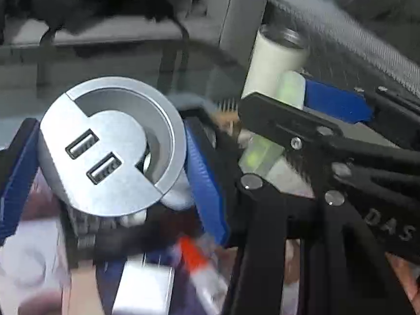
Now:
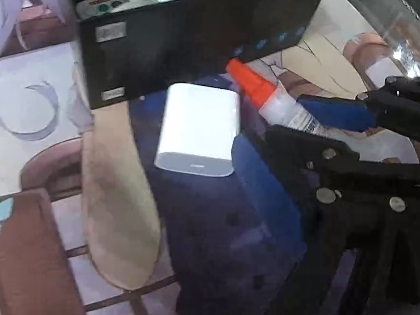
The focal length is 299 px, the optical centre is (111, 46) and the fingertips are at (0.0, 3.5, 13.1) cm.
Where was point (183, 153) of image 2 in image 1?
[131, 308]
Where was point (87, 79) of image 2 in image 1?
[66, 245]
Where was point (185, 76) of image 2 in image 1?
[139, 249]
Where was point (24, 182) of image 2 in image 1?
out of view
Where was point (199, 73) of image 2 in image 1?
[149, 250]
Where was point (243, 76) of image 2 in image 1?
[187, 248]
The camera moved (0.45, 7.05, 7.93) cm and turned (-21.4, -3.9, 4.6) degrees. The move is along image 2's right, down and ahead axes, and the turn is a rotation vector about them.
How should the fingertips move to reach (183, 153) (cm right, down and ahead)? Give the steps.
Same point in image 1: (131, 308)
Lens distortion: too large to triangulate
Depth ~ 13.4 cm
Right of the camera ~ 3.4 cm
Down from the camera ~ 5.1 cm
From the fingertips = (right, down, depth) - fingertips = (3.4, 5.1, 13.4) - (0.0, 3.5, 13.1) = (3.4, 1.6, 0.3) cm
Would closing now pinch that exact spot? maybe
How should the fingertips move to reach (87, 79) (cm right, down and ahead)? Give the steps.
Same point in image 1: (66, 245)
Lens distortion: too large to triangulate
Depth ~ 15.7 cm
Right of the camera = (x - centre x) * depth / focal length = (87 - 111) * 15.7 / 299 = -1.3 cm
Down from the camera = (y - centre y) * depth / focal length = (79 - 46) * 15.7 / 299 = 1.7 cm
From the fingertips = (right, down, depth) - fingertips = (-1.3, 1.7, 15.7) - (0.0, 3.5, 13.1) = (-1.3, -1.8, 2.6) cm
Would closing now pinch that exact spot? no
